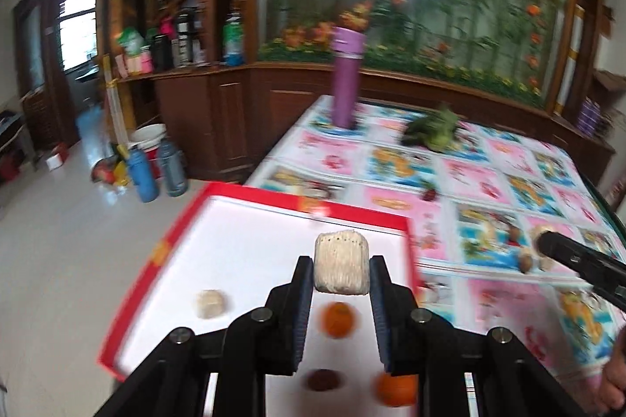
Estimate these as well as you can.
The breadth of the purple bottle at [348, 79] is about 5.6 cm.
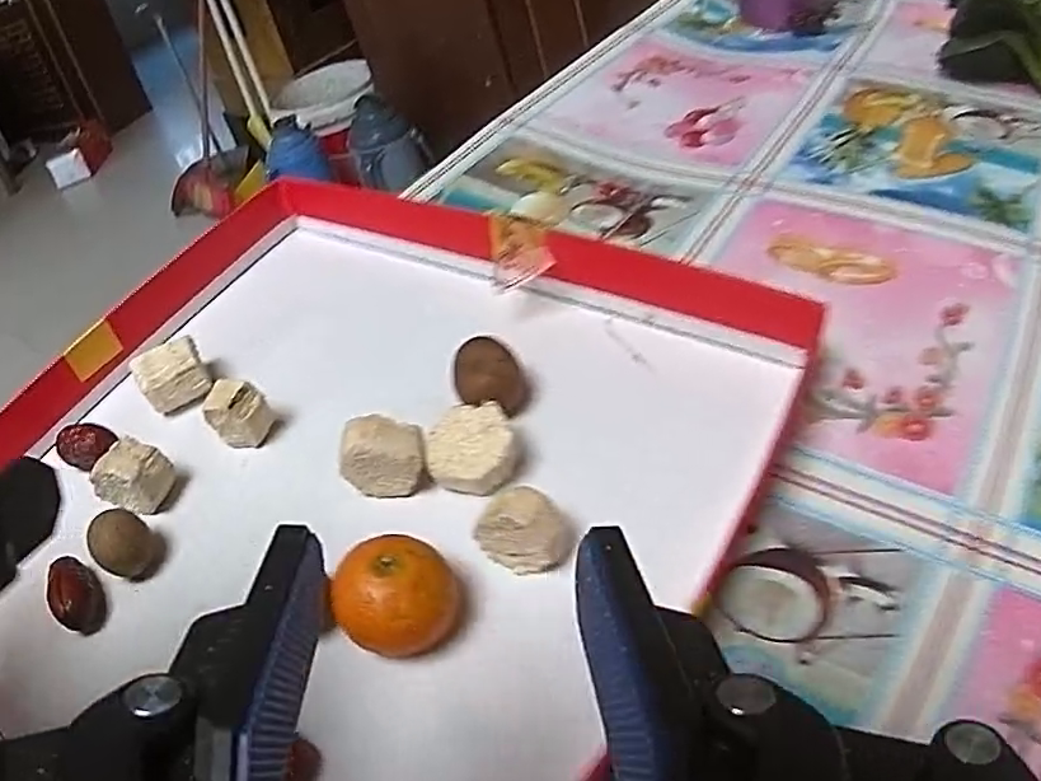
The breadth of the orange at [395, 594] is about 3.4 cm.
